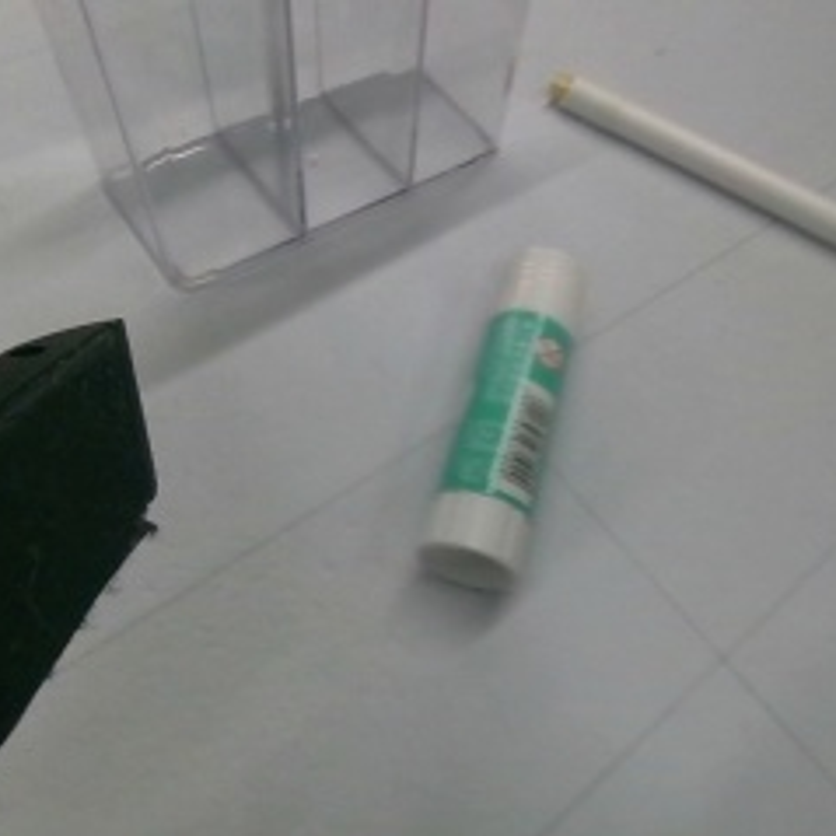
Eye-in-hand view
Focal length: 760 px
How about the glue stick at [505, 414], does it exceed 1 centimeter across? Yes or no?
Yes
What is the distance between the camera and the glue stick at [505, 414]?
7.4 inches
